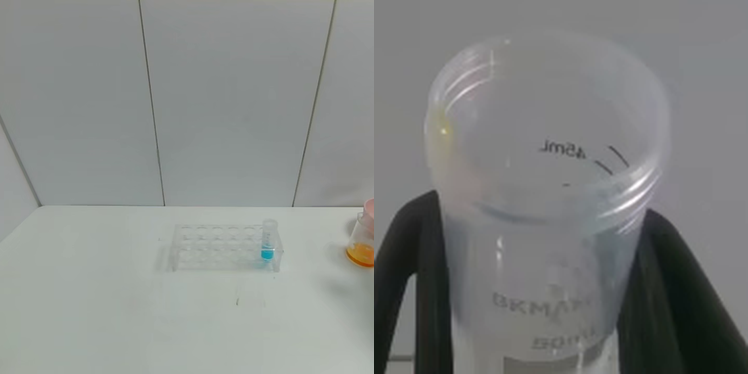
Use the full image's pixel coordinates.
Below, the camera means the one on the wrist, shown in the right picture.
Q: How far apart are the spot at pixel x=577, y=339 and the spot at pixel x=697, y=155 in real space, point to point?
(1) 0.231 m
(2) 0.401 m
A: 1
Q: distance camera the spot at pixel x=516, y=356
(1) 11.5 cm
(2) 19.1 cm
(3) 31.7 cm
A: 1
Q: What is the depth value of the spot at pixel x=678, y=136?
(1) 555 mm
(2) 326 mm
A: 2
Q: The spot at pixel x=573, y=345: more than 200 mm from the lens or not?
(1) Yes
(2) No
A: 2
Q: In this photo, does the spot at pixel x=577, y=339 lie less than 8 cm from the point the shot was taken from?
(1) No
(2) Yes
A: 1
